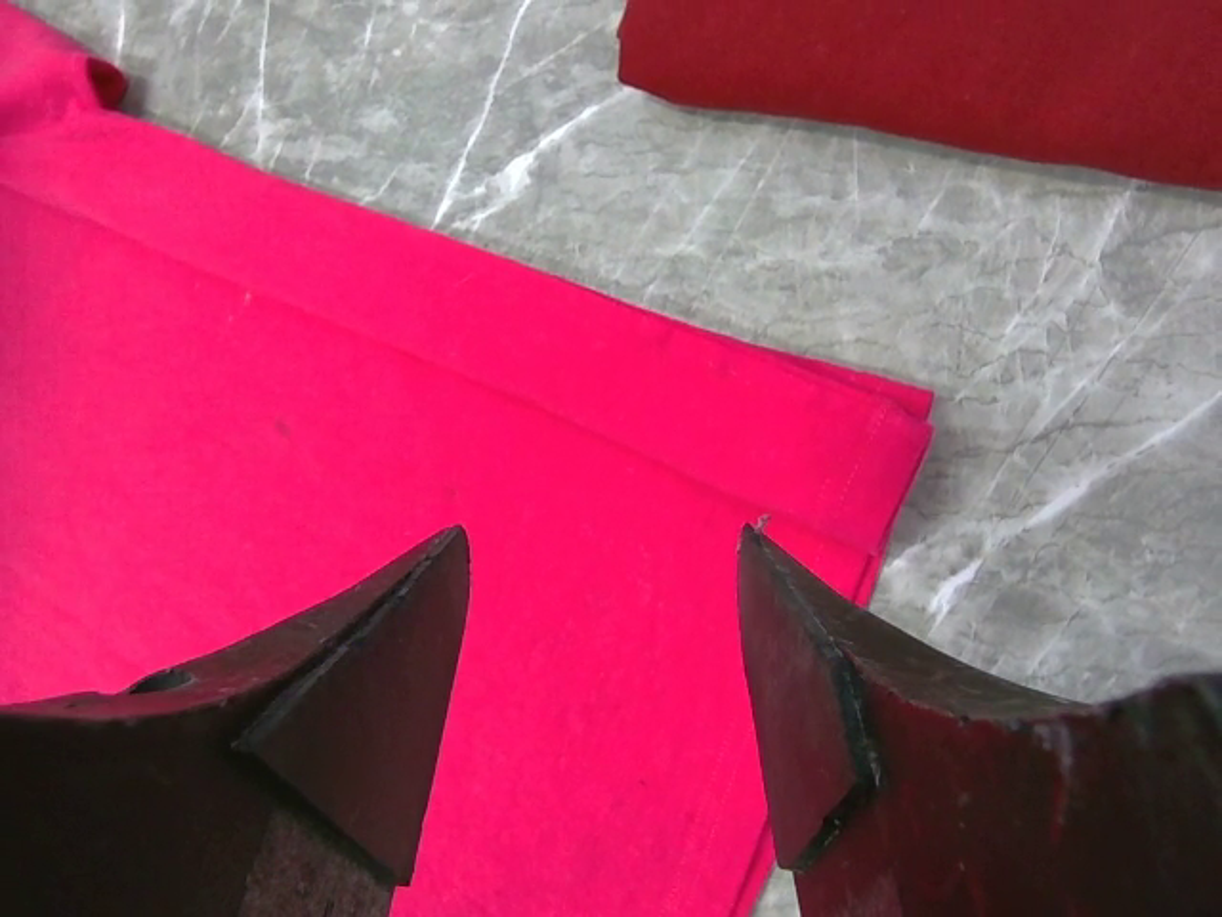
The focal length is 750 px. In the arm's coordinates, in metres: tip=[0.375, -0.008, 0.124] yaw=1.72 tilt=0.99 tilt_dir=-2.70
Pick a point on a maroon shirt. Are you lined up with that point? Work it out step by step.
Maroon shirt: pixel (917, 77)
Going straight down, the gripper lands at: (747, 525)
Error right in the image ~ 0.058 m
Error up in the image ~ 0.129 m
Image right, in the arm's axes = (cos(yaw), sin(yaw)) = (cos(1.72), sin(1.72)) = (-0.149, 0.989)
Image up, in the arm's axes = (-sin(yaw), cos(yaw)) = (-0.989, -0.149)
Move = error right * image right + error up * image up = 0.058 * (-0.149, 0.989) + 0.129 * (-0.989, -0.149) = (-0.136, 0.038) m
New position = tip + move = (0.375, -0.008) + (-0.136, 0.038) = (0.239, 0.030) m
Length of the move = sqrt((-0.136)**2 + 0.038**2) = 0.141 m
Lined up (within 0.02 m)? 0.141 >= 0.02, so no
